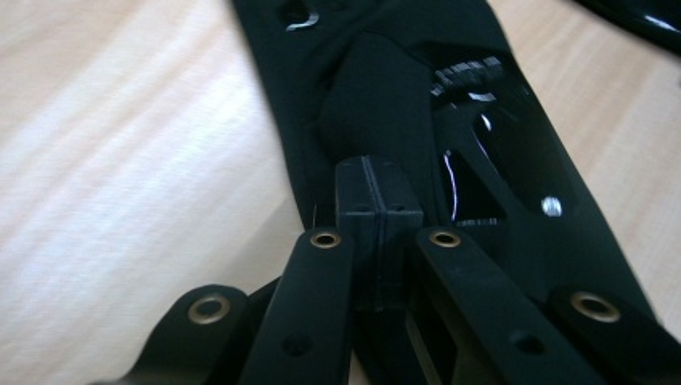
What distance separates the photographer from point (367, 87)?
0.117 m

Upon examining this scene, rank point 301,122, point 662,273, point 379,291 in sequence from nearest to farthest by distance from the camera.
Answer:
1. point 379,291
2. point 301,122
3. point 662,273

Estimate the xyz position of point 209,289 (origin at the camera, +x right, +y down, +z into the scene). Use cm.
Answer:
(-2.4, 1.8, 6.5)

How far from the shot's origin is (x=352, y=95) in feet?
0.375

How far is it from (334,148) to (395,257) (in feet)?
0.133

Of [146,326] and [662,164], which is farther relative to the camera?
[662,164]

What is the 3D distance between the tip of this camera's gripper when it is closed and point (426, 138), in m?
0.030

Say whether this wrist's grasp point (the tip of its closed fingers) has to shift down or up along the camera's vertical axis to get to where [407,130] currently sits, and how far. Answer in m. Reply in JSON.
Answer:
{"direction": "up", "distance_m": 0.027}

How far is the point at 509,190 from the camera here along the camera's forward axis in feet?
0.371

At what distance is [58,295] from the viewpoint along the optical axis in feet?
0.313

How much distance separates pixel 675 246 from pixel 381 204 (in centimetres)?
13.3

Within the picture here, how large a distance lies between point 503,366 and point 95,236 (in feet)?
0.359

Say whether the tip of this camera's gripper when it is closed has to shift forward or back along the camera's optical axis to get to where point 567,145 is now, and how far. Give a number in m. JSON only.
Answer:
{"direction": "forward", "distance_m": 0.029}

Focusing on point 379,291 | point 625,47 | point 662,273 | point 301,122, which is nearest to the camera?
point 379,291

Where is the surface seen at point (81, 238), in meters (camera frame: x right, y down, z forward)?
(-0.075, 0.014, 0.101)

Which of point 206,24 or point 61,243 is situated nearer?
point 61,243

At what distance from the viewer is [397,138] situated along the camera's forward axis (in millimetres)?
111

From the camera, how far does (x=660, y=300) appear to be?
0.126 metres

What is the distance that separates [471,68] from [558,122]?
4.8 cm

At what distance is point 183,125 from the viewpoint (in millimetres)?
116

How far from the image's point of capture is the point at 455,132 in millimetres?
118

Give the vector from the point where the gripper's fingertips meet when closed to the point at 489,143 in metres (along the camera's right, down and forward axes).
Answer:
(0.041, -0.023, 0.007)

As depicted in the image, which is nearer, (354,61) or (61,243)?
(61,243)

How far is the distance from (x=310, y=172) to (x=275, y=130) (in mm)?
22

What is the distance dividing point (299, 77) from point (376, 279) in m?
0.071

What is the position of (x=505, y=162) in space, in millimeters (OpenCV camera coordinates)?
(56, -10, 117)

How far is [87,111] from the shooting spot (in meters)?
0.112
